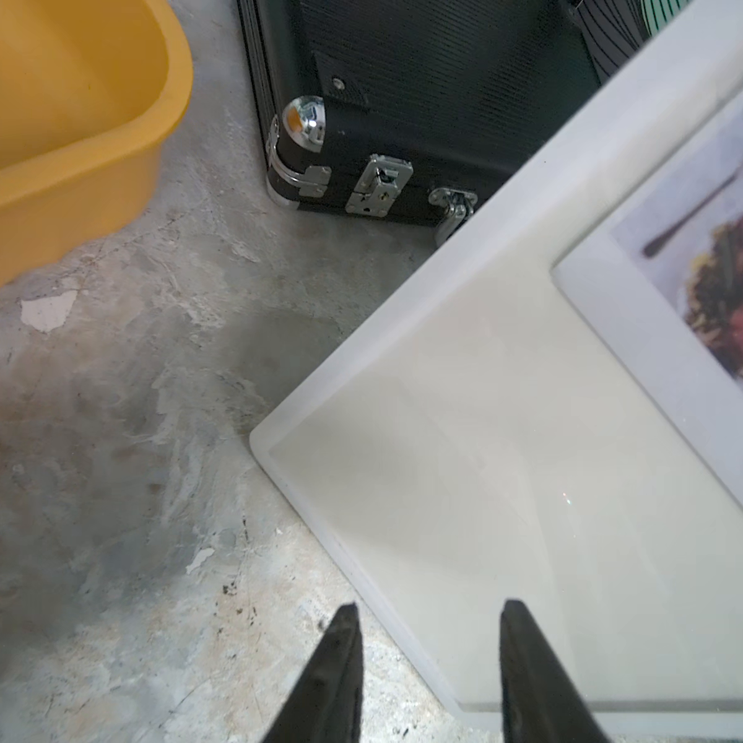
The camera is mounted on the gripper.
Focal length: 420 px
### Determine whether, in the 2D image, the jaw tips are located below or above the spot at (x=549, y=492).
below

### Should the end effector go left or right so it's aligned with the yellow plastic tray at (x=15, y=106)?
left

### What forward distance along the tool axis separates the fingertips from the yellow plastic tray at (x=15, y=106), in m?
0.153 meters

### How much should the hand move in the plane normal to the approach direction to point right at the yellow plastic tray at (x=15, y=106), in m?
left 0.183 meters, up 0.106 meters

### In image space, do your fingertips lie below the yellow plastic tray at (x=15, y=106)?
yes

